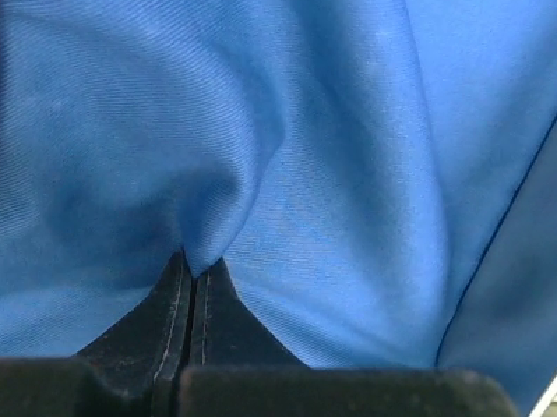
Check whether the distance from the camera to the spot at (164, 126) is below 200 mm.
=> yes
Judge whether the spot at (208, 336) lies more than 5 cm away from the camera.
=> yes
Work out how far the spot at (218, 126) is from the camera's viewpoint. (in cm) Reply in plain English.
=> Looking through the camera, the spot at (218, 126) is about 11.5 cm away.
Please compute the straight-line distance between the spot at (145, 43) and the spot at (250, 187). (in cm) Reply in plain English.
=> In the real scene, the spot at (145, 43) and the spot at (250, 187) are separated by 4.0 cm, point to point.
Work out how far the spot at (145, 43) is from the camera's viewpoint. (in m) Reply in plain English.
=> The spot at (145, 43) appears at a camera distance of 0.104 m.
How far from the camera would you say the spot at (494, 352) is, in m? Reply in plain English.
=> In this image, the depth of the spot at (494, 352) is roughly 0.159 m.
